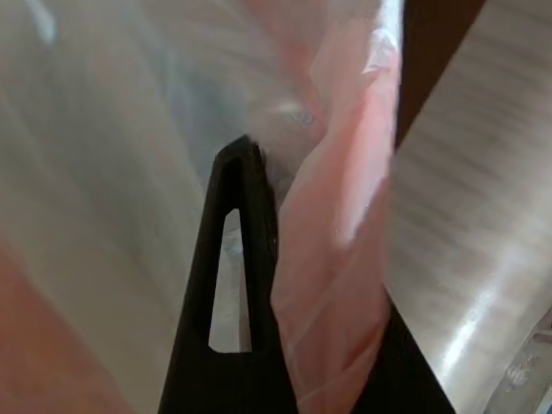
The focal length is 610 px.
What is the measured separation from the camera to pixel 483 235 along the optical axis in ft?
0.751

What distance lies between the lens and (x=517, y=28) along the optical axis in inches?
9.66

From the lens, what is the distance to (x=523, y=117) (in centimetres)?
23.2

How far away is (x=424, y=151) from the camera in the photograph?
0.249 metres

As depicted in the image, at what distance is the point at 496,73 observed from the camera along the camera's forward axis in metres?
0.244

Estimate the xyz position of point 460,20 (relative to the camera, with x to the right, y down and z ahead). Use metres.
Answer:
(0.078, -0.079, 0.264)

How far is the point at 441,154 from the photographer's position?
0.244m

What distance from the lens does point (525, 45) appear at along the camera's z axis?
0.790ft

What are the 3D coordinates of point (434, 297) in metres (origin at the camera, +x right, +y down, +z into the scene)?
(0.058, 0.033, 0.233)

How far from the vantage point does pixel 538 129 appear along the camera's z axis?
229 mm

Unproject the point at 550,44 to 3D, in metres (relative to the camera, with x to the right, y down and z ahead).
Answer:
(0.102, -0.061, 0.236)

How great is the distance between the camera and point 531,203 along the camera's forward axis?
0.742 feet
